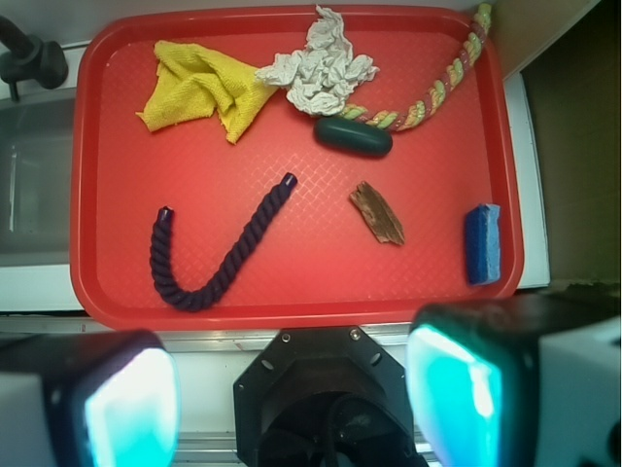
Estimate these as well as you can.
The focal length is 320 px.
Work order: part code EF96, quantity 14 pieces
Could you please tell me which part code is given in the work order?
The part code in the work order is EF96.

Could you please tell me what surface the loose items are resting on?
They are resting on a red tray with raised edges.

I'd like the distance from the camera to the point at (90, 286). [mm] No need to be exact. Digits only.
277

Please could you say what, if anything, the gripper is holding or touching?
Nothing that can be seen.

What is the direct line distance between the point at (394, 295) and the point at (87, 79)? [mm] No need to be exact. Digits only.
352

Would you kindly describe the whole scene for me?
A red tray holds a yellow cloth, a crumpled piece of white paper or tissue, a dark blue twisted rope, a multicoloured rope, a dark green rounded object, a brown piece that looks like wood or bark, and a blue block. Part of a grey sink and a dark tap show at the left. Parts of the gripper, with two brightly lit cyan areas, are visible along the bottom edge.

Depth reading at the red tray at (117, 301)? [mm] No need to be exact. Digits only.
283

